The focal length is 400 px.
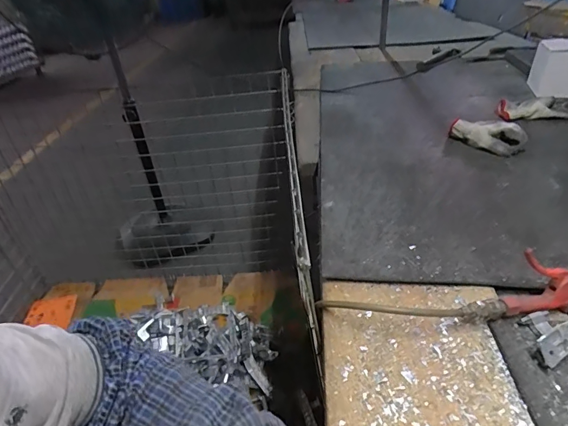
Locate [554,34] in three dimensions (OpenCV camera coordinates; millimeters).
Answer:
(775, -510, 1139)

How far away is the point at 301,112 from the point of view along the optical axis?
3.895ft

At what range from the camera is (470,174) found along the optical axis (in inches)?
30.58

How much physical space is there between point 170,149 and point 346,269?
0.839m

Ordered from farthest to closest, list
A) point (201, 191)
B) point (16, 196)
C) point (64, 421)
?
point (16, 196)
point (201, 191)
point (64, 421)

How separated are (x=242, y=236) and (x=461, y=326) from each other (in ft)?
3.263

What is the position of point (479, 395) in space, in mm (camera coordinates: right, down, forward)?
(204, 190, 405)

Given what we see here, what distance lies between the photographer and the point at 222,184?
127.6cm

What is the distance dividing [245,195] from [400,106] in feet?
1.773

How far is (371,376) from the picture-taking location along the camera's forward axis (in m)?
0.427

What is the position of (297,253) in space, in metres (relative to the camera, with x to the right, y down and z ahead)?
(0.014, 0.043, 0.420)

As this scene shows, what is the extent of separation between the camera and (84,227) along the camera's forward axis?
1.438 metres

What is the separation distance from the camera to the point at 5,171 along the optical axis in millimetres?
1397

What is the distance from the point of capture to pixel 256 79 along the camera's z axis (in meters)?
1.070

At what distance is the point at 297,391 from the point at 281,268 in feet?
1.638

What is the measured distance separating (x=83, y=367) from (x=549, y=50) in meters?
1.238

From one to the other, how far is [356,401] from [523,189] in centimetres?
54.3

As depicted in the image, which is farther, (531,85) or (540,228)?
(531,85)

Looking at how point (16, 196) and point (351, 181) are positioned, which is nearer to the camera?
point (351, 181)

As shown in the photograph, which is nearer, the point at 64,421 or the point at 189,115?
the point at 64,421

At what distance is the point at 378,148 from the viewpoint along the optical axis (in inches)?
35.27

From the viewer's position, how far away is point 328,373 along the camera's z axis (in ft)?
1.413

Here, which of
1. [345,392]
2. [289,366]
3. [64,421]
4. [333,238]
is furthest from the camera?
[289,366]
